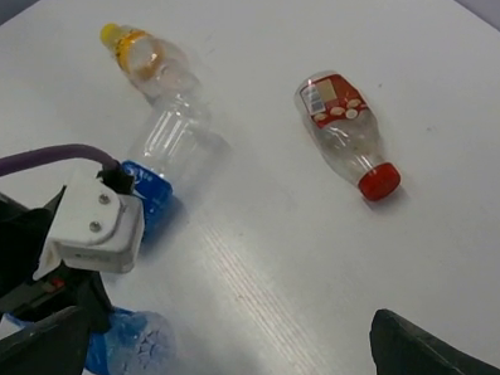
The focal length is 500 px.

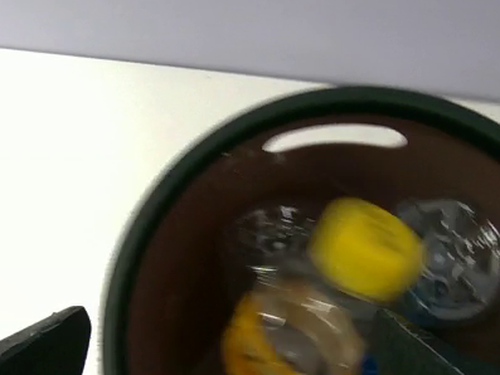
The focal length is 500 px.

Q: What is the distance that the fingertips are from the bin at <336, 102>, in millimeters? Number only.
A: 102
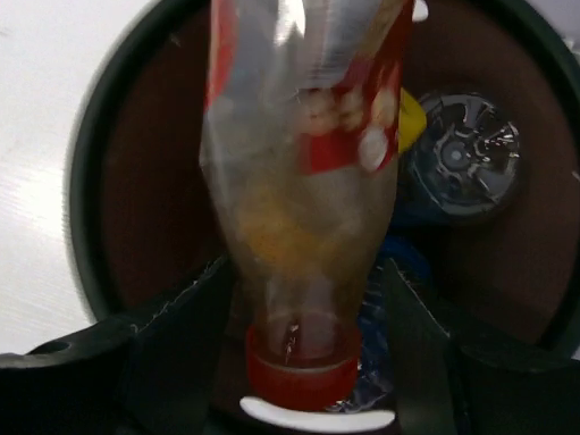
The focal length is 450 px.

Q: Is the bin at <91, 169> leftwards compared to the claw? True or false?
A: True.
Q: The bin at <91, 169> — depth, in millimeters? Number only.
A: 161
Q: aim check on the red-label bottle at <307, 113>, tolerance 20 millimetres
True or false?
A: False.
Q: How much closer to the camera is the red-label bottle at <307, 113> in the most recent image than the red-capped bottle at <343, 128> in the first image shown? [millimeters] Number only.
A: 380
